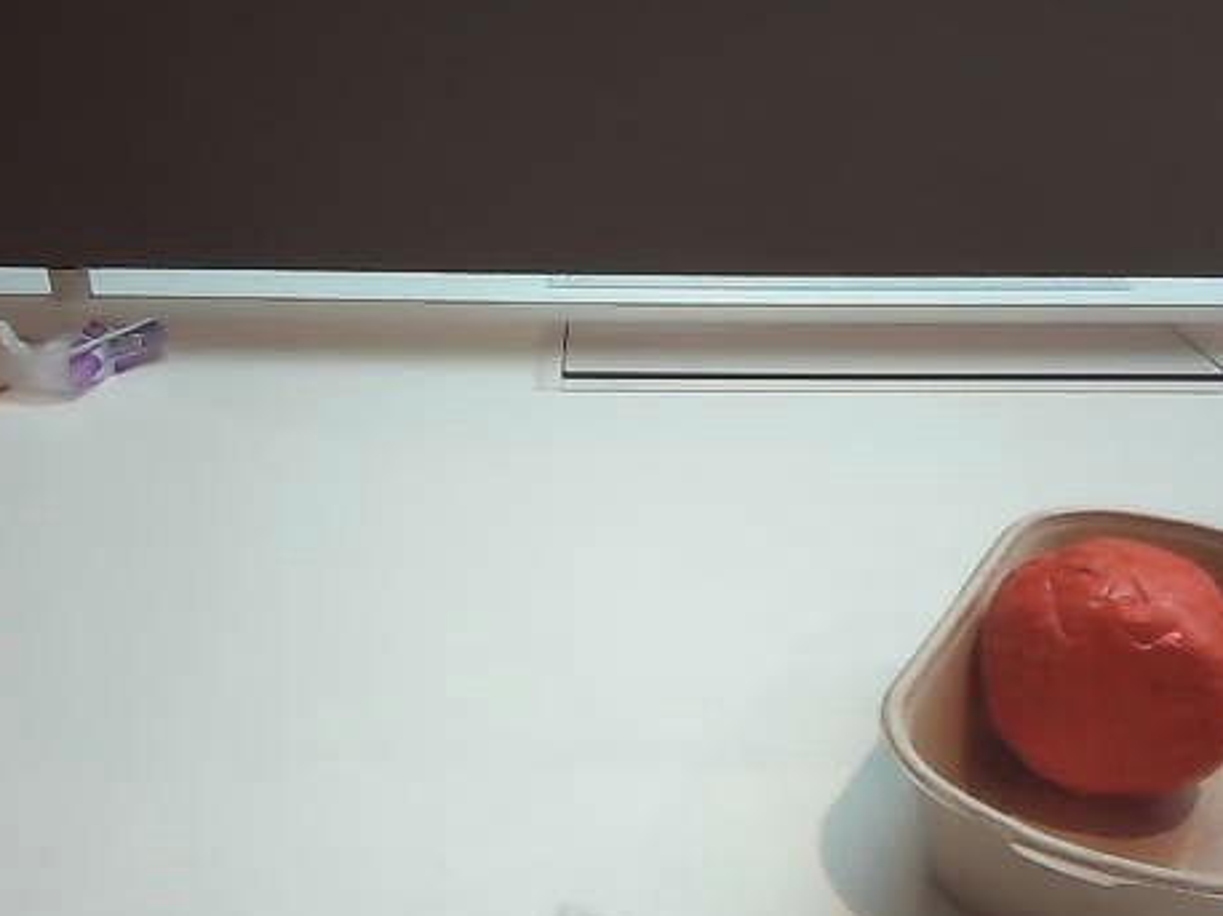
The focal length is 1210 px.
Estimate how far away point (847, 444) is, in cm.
60.2
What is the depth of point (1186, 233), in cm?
76.9
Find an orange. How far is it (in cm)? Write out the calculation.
Pixel: (1117, 663)
Edge pixels: (1113, 538), (1113, 797)
Apparent size = 797 − 538 = 259 px
True size ≈ 7.3 cm
Distance = focal length × true size / apparent size = 1210 × 7.3 / 259 = 34.1 cm
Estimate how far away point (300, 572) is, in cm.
48.1
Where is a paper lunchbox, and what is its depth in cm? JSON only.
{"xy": [1045, 863], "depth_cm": 27.3}
